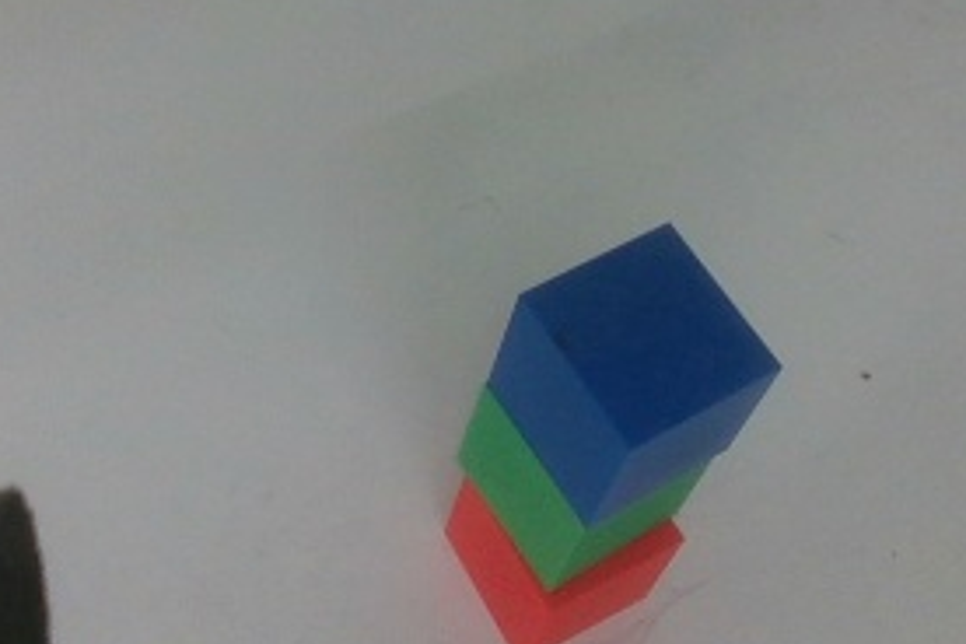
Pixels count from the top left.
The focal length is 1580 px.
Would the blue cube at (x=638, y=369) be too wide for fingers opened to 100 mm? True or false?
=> False
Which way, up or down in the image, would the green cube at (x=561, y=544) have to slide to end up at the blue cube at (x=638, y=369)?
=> Up
